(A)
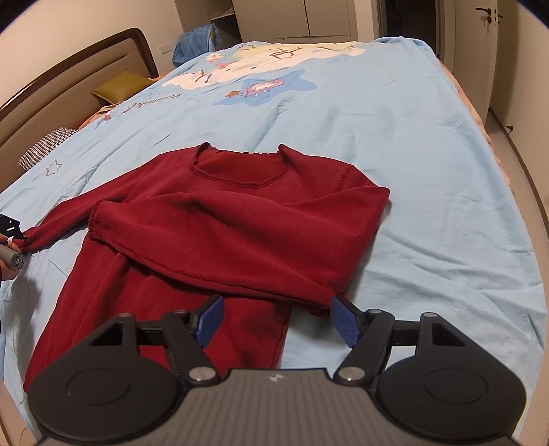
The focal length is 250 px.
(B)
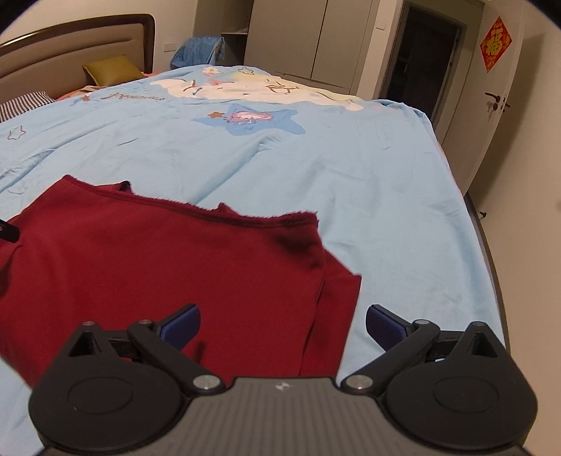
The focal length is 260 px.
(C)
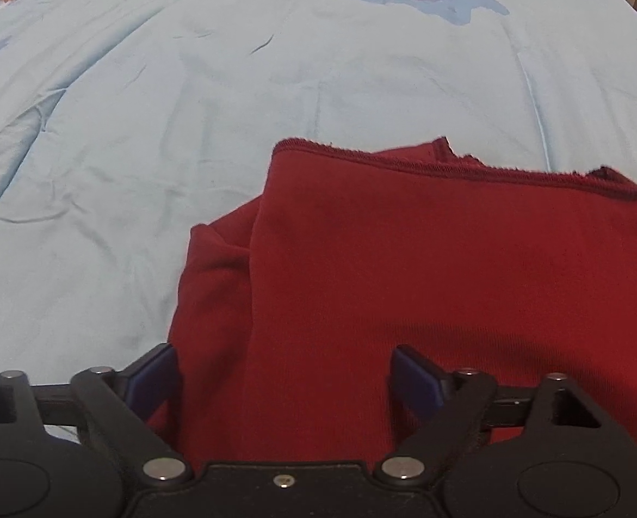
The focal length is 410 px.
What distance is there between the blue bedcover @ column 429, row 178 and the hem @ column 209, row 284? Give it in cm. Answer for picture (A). Close to 29.1 centimeters.
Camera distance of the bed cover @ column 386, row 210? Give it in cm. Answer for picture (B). The depth is 36.3 centimeters.
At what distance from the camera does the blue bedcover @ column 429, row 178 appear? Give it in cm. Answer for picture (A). Roughly 28.2 centimeters.
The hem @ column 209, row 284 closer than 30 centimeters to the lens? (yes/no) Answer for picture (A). yes
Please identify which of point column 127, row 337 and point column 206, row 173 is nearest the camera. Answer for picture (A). Point column 127, row 337, by the look of it.
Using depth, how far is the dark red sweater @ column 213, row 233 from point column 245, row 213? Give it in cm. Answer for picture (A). Looks like 4.3 centimeters.
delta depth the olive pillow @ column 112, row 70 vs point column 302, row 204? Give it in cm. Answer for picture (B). Depth difference is 87.6 centimeters.
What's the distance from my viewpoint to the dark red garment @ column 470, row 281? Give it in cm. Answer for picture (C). 20.7 centimeters from the camera.
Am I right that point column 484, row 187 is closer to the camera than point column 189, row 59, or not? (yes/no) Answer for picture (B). yes
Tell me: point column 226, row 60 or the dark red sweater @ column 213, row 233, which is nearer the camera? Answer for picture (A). It looks like the dark red sweater @ column 213, row 233 is nearer.
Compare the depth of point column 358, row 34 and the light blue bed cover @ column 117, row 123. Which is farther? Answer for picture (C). Farther: point column 358, row 34
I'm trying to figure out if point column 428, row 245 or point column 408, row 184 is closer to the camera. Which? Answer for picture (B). Point column 428, row 245 is nearer.
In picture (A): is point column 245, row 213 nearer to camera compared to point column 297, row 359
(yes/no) no
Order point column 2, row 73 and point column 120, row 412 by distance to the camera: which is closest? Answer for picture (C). Pretty sure it's point column 120, row 412.
